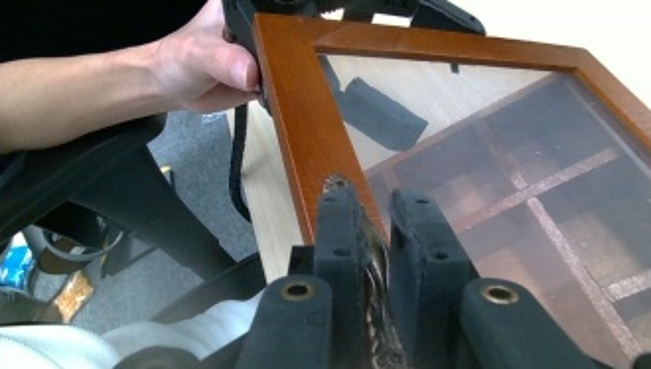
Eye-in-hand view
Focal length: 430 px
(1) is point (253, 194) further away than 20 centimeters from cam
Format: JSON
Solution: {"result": true}
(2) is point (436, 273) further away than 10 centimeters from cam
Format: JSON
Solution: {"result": false}
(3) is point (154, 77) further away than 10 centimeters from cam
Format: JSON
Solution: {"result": true}
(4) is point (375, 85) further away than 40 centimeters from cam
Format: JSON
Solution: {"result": false}
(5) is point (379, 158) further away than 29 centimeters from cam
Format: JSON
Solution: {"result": false}
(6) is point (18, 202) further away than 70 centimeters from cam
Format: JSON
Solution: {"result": false}
